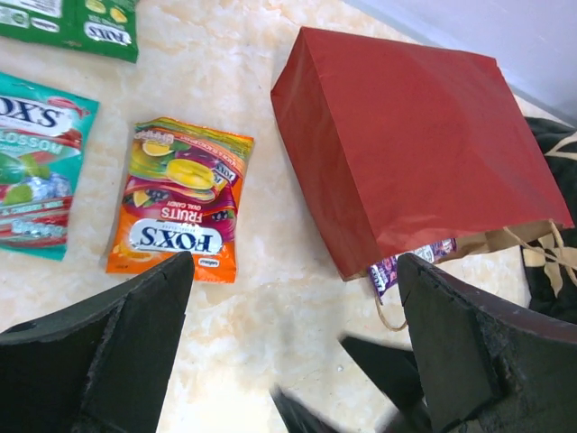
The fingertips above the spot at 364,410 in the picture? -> Yes
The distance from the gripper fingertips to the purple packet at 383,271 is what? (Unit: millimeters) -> 364 mm
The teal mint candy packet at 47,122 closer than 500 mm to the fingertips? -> Yes
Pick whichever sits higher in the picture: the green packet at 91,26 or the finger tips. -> The green packet at 91,26
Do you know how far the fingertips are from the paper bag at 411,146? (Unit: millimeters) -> 244 mm
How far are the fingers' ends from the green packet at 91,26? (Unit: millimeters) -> 374 mm
